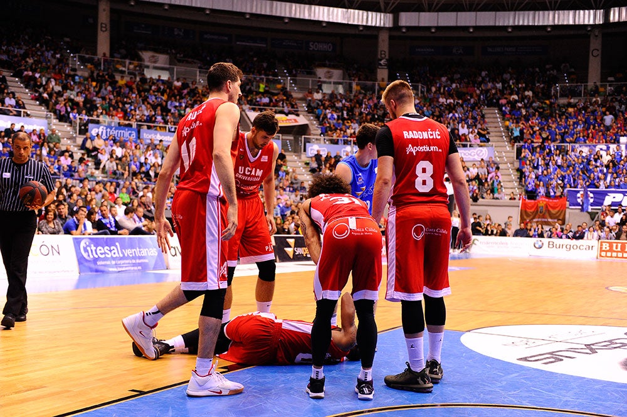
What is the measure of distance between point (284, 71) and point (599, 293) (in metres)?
28.2

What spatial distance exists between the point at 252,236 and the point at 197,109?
1959 millimetres

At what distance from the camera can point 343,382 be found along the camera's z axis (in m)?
4.89

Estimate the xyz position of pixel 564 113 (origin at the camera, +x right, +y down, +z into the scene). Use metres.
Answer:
(13.42, -5.09, 33.38)

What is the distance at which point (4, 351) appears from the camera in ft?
18.3

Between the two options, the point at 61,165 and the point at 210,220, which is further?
the point at 61,165

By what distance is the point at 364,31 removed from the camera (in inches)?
1549

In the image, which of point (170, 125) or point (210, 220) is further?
point (170, 125)

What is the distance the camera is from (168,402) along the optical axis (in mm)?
4168

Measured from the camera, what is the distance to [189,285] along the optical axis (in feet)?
14.5

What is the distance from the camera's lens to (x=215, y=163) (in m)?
4.28

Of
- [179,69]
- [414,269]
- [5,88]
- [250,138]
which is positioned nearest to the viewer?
[414,269]

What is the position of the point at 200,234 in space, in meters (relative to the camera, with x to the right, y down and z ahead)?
(-0.80, 0.19, 4.41)

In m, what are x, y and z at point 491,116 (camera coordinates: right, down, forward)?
(10.14, -5.20, 35.50)

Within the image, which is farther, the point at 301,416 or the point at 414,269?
the point at 414,269

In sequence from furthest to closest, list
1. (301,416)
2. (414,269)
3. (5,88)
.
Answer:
(5,88)
(414,269)
(301,416)

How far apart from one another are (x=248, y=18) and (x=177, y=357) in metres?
34.2

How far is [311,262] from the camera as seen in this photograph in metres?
17.9

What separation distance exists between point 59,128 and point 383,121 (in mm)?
16539

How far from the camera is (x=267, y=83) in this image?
32625 millimetres

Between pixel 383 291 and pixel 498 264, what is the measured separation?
8.93 metres

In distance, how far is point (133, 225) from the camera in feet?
48.9

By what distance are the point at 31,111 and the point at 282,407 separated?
65.2 feet
